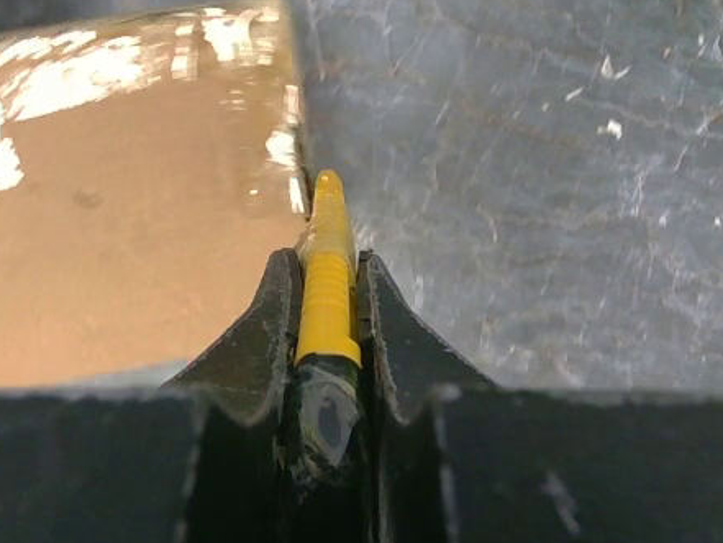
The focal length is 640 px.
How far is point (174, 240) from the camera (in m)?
0.186
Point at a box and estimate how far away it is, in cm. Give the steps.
Position in the image: (109, 164)
Edges: (86, 21), (148, 365)
Size in pixels = √((148 − 86)² + (365 − 21)²) = 350 px
Actual size ≈ 10.1 cm
Depth = focal length × actual size / size in pixels = 640 × 10.1 / 350 = 18.5 cm
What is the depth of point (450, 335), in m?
0.269
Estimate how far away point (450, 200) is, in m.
0.261
